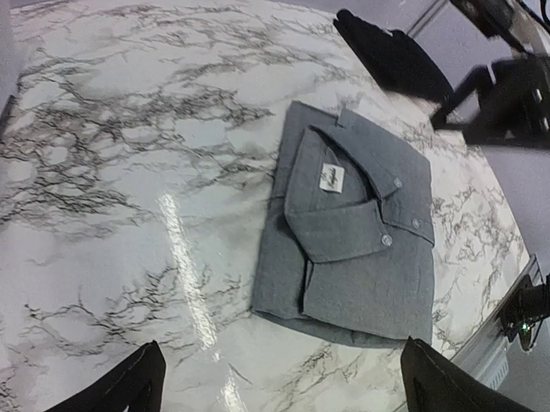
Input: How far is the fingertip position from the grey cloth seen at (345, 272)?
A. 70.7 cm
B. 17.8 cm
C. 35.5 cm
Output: B
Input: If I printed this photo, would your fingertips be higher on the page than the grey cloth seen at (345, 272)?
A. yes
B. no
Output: B
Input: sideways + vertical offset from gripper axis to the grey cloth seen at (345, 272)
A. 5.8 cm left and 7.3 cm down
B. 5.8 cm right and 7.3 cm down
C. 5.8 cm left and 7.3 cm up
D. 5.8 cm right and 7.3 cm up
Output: B
